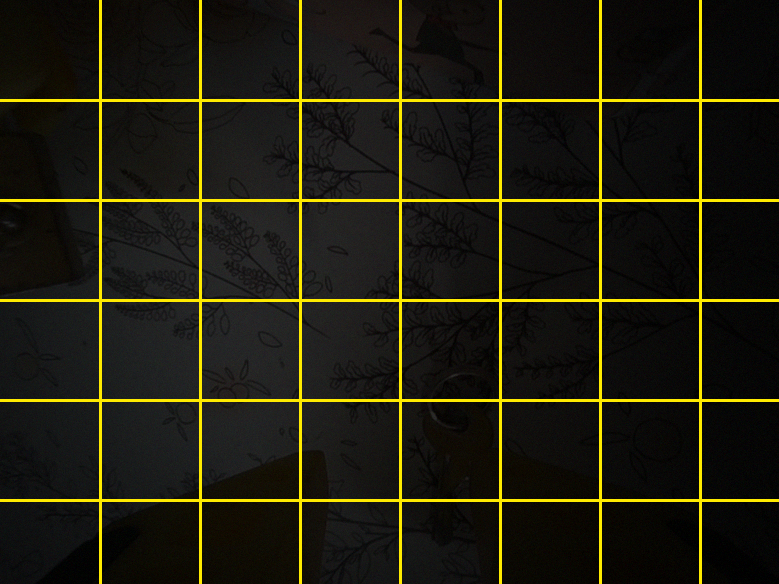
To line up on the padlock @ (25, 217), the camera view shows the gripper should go up.
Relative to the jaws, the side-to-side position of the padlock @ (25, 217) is 61 millimetres left.
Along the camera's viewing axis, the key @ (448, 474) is 104 millimetres out.
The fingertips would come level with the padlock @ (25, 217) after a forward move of 6 millimetres.
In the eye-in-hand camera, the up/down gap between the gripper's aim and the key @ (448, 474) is 8 millimetres down.
